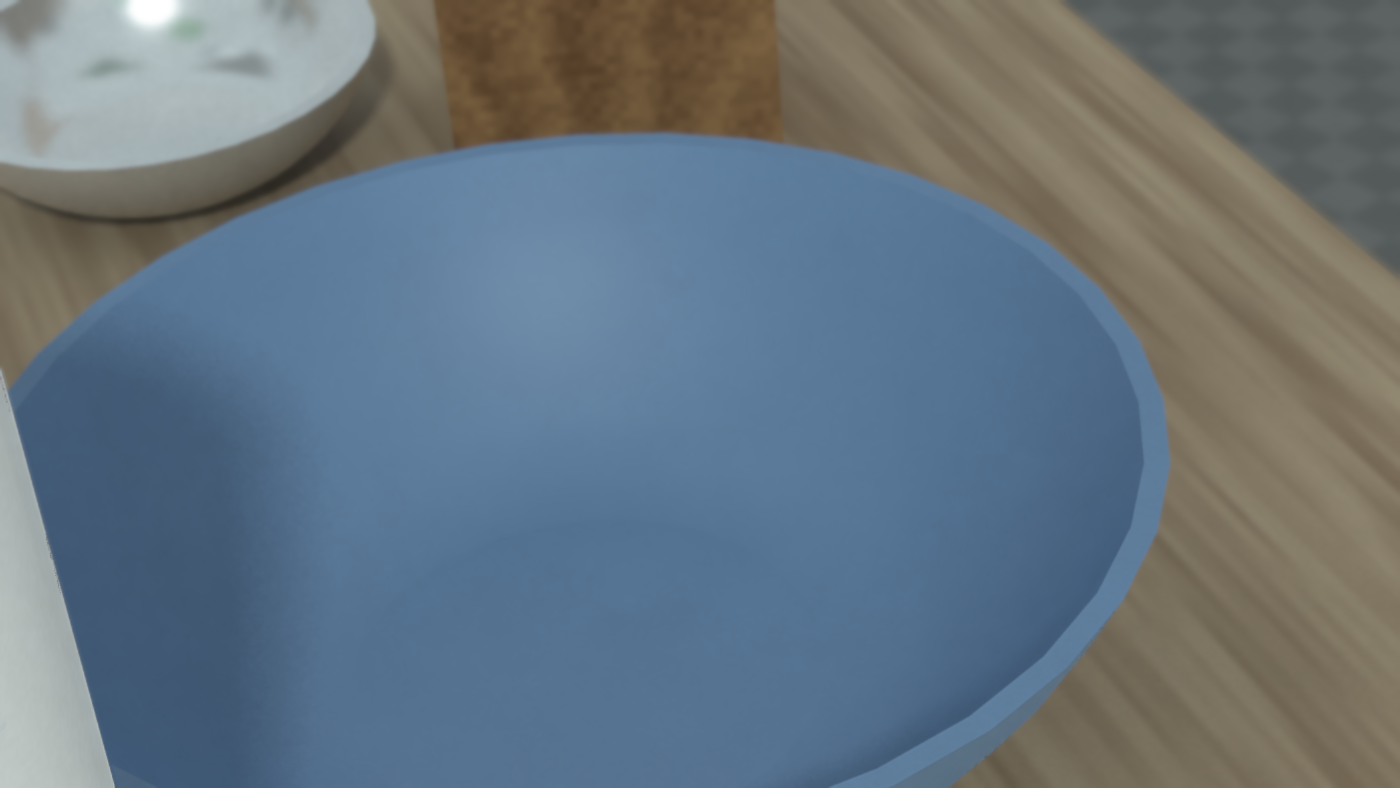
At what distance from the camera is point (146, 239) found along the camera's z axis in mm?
445

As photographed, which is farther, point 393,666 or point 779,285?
point 779,285

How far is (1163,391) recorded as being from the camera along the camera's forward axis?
1.277 feet

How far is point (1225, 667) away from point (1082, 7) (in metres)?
1.54

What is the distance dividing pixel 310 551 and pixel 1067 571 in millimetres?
106

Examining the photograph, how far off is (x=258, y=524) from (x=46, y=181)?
0.321 feet

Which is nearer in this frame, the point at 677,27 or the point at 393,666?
the point at 393,666

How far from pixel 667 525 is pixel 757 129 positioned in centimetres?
9.8

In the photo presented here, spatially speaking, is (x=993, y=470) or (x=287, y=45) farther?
(x=287, y=45)

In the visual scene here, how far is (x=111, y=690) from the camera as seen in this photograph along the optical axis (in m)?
0.32

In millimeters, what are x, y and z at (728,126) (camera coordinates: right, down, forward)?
(5, -44, 438)

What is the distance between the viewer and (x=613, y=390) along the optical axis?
0.38 metres

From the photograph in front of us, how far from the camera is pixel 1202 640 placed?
13.54 inches

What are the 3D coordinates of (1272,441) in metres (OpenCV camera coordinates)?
(0.082, 0.007, 0.378)

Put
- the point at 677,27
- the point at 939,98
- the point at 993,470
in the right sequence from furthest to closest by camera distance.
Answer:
the point at 939,98 > the point at 677,27 > the point at 993,470

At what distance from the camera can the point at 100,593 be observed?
0.33 meters

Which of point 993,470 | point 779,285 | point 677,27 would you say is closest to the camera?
point 993,470

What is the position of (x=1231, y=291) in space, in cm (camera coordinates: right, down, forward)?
(8.2, -1.6, 40.9)

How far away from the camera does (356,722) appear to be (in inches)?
13.25

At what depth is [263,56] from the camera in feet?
1.57

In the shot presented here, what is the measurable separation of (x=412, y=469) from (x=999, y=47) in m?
0.16

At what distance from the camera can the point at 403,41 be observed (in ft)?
1.63
